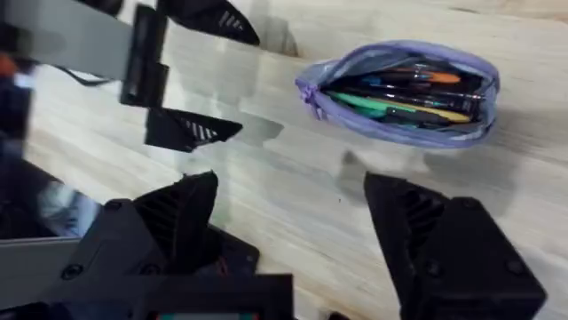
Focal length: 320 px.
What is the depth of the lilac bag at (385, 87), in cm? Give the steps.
Actual span ≈ 20.6 cm
Edge pixels: (301, 73), (494, 107)
Span in the image = √((494 - 301)² + (107 - 73)²) = 196 px
Distance = focal length × actual span / span in the image = 320 × 20.6 / 196 = 33.6 cm
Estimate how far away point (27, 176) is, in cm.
76.4
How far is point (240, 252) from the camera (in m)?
0.50
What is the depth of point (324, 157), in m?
0.44
